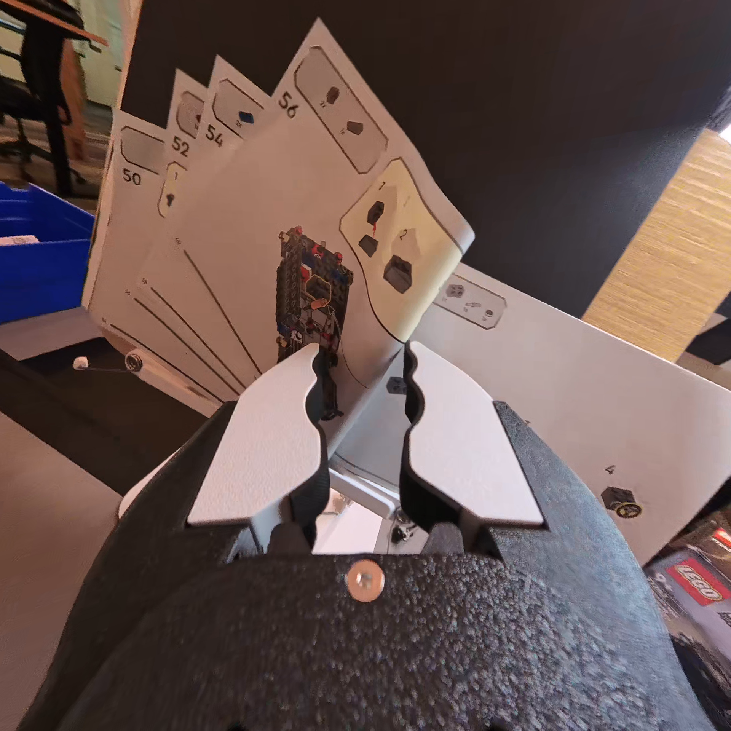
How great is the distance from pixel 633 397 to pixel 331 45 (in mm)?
219

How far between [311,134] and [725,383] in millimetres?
2144

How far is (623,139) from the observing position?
0.134m

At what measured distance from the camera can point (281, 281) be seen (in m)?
0.151

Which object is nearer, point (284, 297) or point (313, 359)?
point (313, 359)

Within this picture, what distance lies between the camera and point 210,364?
0.578 feet

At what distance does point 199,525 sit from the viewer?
0.061m

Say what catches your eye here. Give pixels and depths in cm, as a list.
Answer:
- lifted page [276,245]: 14.9 cm

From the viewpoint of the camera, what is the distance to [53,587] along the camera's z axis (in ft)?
0.707

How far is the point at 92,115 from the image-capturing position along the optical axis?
489.3cm

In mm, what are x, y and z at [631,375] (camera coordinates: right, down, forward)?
(125, 5, 144)

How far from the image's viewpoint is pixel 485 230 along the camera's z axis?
0.488 ft

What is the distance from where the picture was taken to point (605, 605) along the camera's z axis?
0.164 feet

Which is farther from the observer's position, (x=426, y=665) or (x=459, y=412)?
(x=459, y=412)

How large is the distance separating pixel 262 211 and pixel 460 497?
15.1cm

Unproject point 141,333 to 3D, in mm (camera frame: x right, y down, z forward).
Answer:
(-140, -20, 192)

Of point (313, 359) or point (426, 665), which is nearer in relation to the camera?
point (426, 665)

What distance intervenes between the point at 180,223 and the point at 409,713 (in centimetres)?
20.7
